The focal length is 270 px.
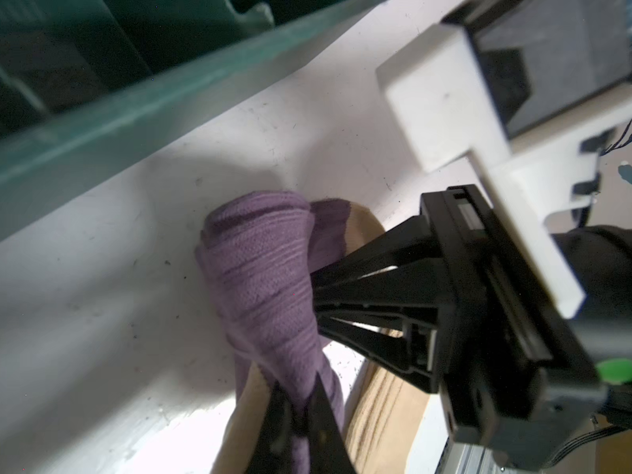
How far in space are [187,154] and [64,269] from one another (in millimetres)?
68

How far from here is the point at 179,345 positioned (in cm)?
11.9

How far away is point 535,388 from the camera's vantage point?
7.8cm

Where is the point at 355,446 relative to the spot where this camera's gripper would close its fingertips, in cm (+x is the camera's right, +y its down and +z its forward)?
(3.3, 7.5, 7.8)

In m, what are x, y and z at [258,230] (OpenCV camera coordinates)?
(-0.019, -0.002, 0.086)

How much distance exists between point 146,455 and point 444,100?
0.162m

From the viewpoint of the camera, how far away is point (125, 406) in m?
0.104

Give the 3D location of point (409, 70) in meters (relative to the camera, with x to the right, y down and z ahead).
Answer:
(0.023, -0.038, 0.067)

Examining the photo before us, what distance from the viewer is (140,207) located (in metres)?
0.111

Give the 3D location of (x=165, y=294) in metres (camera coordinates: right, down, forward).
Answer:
(-0.069, 0.025, 0.116)

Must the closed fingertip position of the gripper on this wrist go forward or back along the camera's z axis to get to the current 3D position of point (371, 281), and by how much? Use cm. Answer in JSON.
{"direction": "forward", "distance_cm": 2.3}

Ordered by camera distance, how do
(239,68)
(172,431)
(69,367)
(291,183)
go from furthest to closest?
(291,183), (172,431), (69,367), (239,68)

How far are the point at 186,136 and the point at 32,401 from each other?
0.375 feet

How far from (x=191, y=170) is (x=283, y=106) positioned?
0.075 meters

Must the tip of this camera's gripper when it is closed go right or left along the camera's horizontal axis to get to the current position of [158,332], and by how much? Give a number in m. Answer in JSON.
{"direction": "left", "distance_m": 0.062}

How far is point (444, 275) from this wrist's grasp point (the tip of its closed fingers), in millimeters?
67

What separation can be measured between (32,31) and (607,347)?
0.227m

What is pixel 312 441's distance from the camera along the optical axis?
2.56 inches

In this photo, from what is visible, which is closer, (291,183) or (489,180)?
(489,180)

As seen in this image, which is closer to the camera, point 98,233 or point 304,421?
point 304,421

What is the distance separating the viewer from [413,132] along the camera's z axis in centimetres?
7.4

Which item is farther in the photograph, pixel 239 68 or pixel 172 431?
pixel 172 431

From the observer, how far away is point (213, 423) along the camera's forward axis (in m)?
0.126

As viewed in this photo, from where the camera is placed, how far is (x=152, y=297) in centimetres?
11.2

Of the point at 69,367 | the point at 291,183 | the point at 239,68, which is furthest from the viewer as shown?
the point at 291,183

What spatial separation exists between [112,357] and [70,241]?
0.151 feet

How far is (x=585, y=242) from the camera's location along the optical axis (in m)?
0.110
